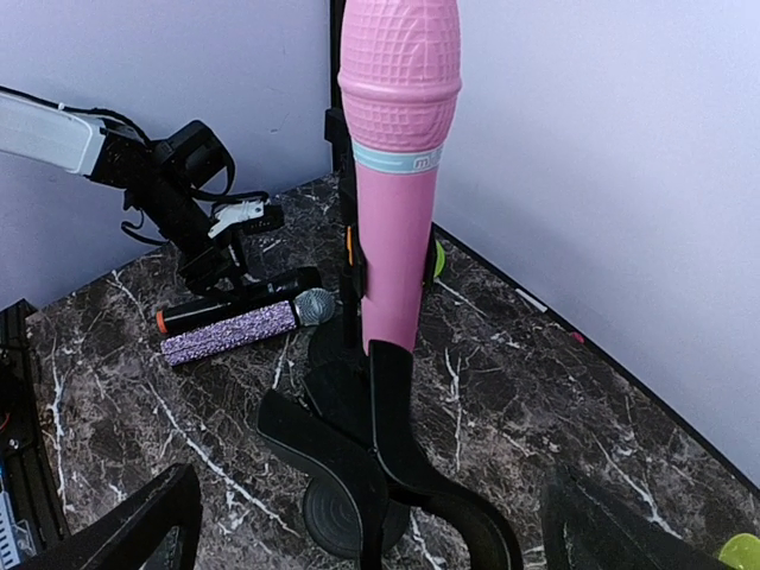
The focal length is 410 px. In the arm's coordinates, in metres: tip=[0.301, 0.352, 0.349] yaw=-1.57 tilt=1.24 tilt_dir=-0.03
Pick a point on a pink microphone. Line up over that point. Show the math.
Pink microphone: pixel (397, 178)
Going straight down, the gripper lands: below the image
Gap right in the image: about 0.009 m
Gap up in the image: about 0.105 m
Image right, in the arm's axes = (cos(yaw), sin(yaw)) = (cos(-1.57), sin(-1.57)) = (0.001, -1.000)
Image up, in the arm's axes = (-sin(yaw), cos(yaw)) = (1.000, 0.001)
Move = gap right * image right + gap up * image up = 0.009 * (0.001, -1.000) + 0.105 * (1.000, 0.001) = (0.105, -0.009) m
Target = tip + move = (0.301, 0.352) + (0.105, -0.009) = (0.406, 0.343) m
Distance to move = sqrt(0.105^2 + (-0.009)^2) = 0.105 m
Lined up already (within 0.02 m)? 0.105 >= 0.02, so no
